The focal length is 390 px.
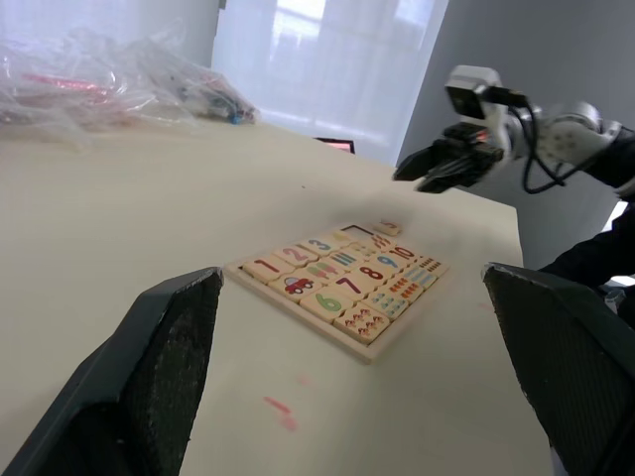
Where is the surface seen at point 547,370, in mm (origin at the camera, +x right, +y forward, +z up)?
(44, 74, -26)

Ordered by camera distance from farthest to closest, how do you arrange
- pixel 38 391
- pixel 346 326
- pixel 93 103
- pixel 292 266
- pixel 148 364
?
pixel 93 103
pixel 292 266
pixel 346 326
pixel 38 391
pixel 148 364

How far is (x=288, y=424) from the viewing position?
179 millimetres

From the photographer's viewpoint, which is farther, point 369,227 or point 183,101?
point 183,101

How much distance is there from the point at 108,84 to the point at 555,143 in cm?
56.6

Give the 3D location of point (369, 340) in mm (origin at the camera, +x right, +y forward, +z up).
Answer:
(33, 248, -66)

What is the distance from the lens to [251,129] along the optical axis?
2.626 feet

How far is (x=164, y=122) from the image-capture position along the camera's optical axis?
60.2 centimetres

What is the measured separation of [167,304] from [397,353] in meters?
0.205

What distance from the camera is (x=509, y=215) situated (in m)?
0.678

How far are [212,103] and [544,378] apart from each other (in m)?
0.816

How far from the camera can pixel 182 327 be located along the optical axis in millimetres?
76

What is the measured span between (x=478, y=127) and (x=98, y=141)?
1.476 feet

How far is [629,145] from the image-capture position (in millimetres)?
421

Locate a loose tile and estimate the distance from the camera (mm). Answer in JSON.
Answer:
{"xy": [387, 228], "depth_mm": 457}

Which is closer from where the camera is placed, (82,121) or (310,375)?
(310,375)

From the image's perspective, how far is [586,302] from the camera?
71 mm

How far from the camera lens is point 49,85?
0.443 metres
